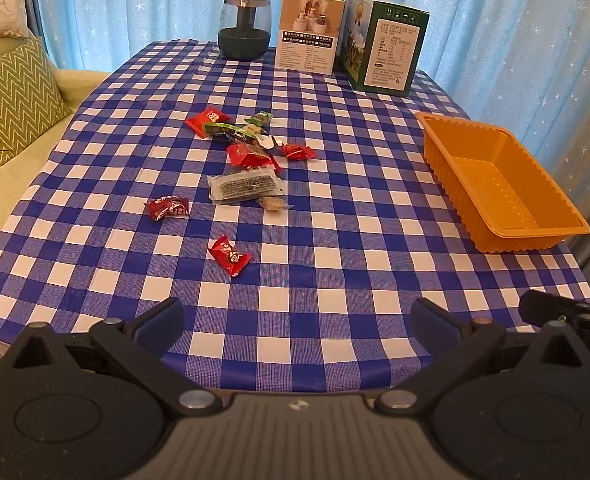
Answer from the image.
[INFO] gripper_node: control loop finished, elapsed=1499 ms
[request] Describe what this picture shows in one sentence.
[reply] A robot gripper faces a table with a blue-and-white checked cloth, holding scattered wrapped candies, an orange tray, two boxes and a clear-and-dark container, with light blue curtains behind.
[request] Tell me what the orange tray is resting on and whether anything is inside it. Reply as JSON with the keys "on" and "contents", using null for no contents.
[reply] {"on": "checked tablecloth", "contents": null}
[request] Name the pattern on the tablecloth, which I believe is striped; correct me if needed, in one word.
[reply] Checked
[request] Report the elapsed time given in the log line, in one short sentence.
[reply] The elapsed time was 1499 ms.
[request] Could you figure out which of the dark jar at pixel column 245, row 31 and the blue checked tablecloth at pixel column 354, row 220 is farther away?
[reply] The dark jar
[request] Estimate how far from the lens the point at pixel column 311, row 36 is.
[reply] 658 mm
